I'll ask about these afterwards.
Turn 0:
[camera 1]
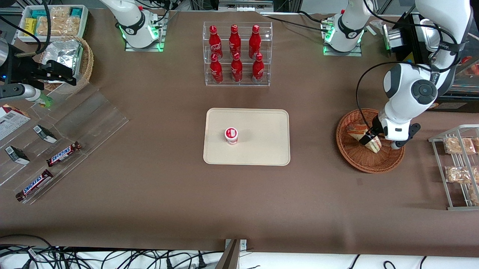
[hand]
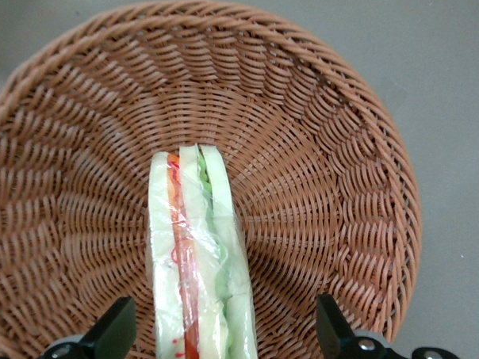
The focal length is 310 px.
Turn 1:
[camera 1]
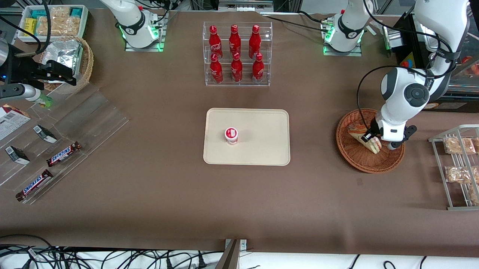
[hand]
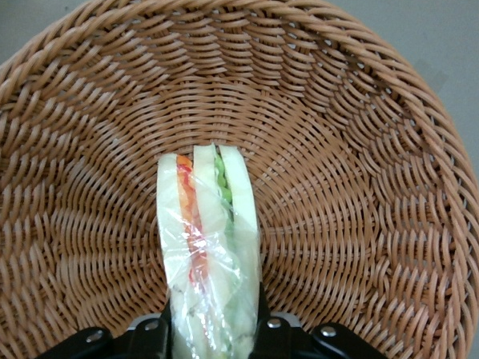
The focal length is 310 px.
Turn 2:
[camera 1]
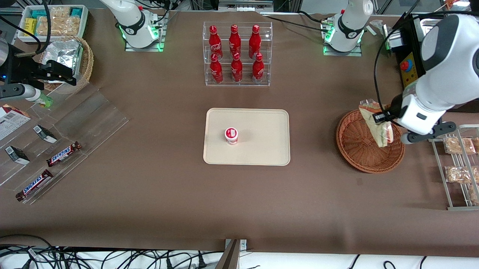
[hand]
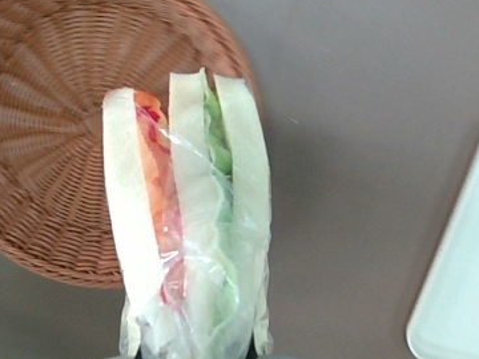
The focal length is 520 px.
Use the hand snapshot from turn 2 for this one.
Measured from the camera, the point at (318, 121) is 48.8 cm away.
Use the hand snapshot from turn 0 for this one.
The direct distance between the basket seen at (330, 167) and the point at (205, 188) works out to 10.6 cm.
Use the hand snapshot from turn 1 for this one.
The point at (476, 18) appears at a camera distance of 21.2 cm.
